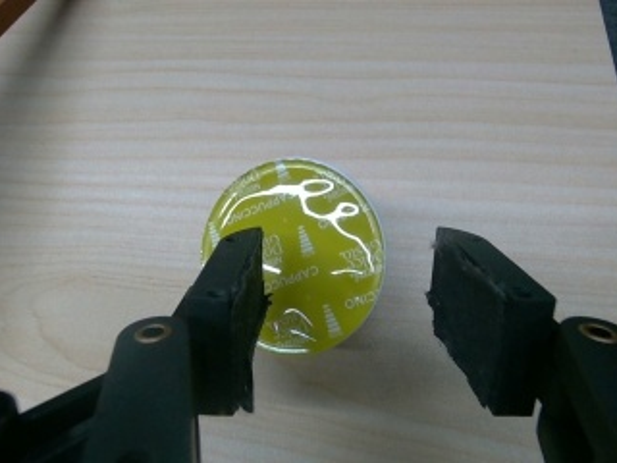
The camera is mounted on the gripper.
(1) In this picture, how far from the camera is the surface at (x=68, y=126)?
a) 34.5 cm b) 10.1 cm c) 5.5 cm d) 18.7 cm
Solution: d
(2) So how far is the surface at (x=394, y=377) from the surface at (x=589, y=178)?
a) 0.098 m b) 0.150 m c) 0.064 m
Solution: a
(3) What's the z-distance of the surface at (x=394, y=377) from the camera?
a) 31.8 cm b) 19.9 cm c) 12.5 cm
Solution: c
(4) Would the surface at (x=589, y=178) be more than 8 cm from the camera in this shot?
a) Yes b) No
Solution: a
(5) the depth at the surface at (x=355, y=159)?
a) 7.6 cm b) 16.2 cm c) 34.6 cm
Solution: b
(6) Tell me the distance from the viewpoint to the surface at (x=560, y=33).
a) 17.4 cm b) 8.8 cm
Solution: a
